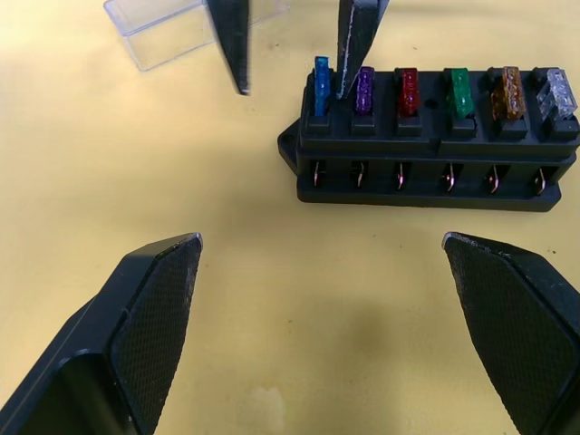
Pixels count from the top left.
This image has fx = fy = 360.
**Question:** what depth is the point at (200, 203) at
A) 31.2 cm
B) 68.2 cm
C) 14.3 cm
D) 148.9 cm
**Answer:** C

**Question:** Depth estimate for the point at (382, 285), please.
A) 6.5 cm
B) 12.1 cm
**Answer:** B

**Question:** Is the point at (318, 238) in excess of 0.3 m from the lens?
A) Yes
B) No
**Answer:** B

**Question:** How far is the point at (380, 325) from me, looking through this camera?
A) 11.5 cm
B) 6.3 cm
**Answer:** A

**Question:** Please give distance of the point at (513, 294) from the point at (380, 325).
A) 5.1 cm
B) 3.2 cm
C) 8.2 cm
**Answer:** A

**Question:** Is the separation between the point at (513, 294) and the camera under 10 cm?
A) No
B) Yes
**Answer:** B

